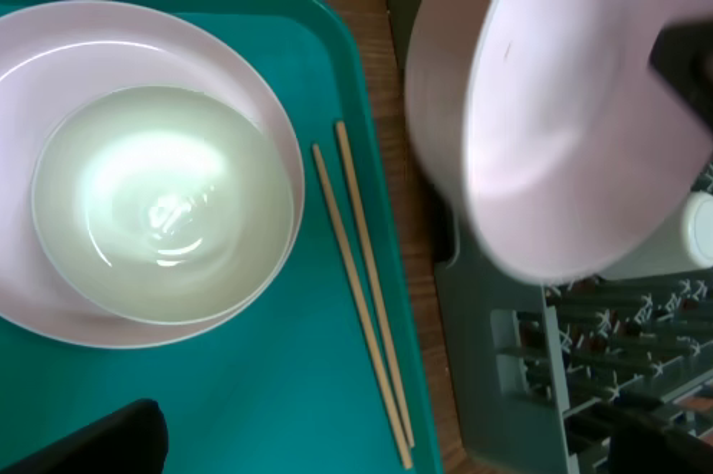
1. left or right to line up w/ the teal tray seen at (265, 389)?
Left, as far as I can tell.
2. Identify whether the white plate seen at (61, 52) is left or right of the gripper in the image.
Hmm, left.
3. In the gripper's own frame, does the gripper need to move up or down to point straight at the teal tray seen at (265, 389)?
To aim directly at the teal tray seen at (265, 389), the end effector must shift, in its own frame, down.
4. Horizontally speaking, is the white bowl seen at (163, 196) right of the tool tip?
no
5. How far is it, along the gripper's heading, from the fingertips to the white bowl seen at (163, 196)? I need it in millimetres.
Roughly 185 millimetres.
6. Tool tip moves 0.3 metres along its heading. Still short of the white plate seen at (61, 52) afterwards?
no
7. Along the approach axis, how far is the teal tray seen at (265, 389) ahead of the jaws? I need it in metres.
Roughly 0.16 metres.
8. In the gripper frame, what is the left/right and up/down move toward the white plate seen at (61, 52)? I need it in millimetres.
Move the gripper 172 millimetres to the left and 63 millimetres up.
